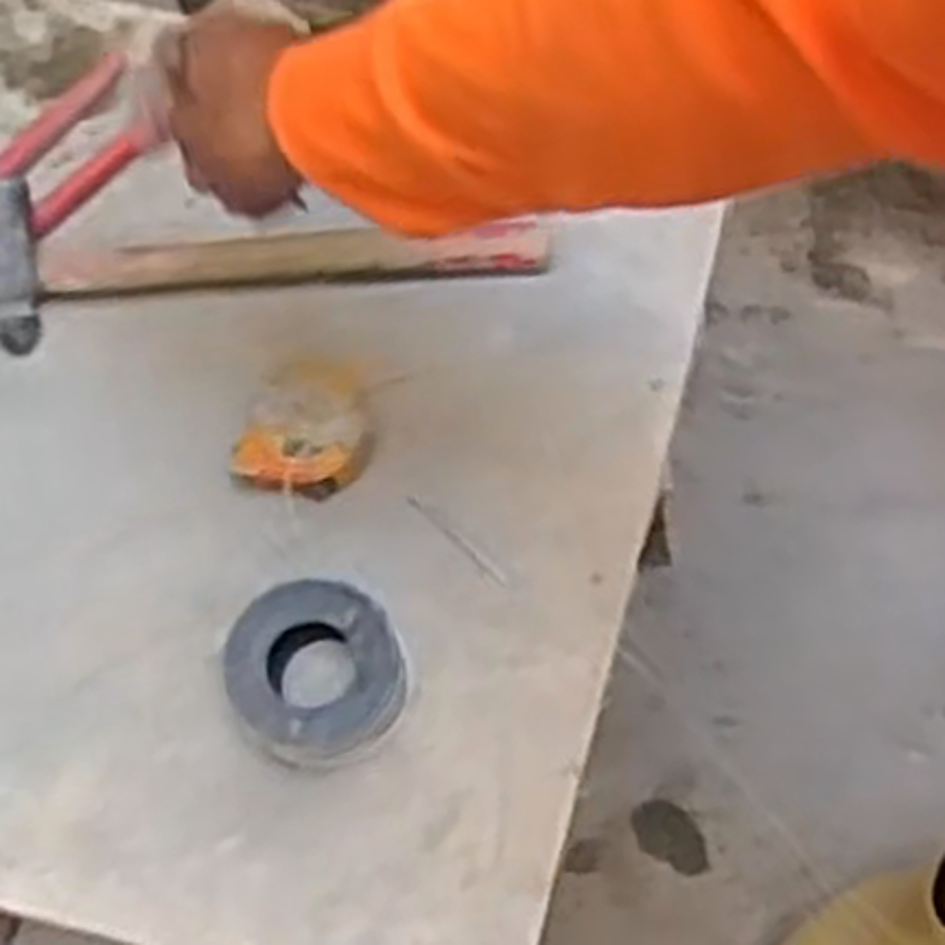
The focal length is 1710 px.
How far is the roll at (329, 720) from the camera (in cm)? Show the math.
Edge pixels: (315, 578), (315, 767)
True span ≈ 9.3 cm
Apparent span = 767 - 578 = 189 px
Distance from the camera = focal length × true span / apparent span = 1710 × 9.3 / 189 = 84.1 cm
